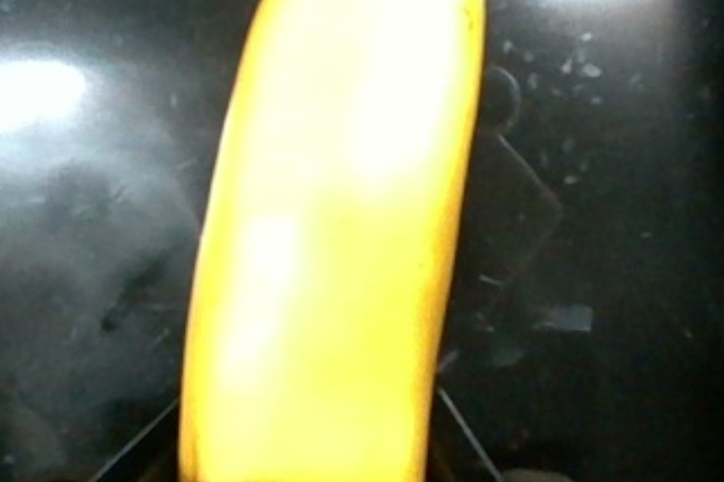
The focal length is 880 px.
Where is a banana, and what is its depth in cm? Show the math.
Location: (331, 222)
Edge pixels: (200, 248), (451, 269)
Size in pixels = √((451 - 200)² + (269 - 248)²) = 252 px
Real size ≈ 3.5 cm
Depth = focal length · real size / size in pixels = 880 · 3.5 / 252 = 12.2 cm
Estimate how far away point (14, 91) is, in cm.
15.2
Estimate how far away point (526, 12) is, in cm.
15.2
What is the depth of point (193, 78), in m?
0.151
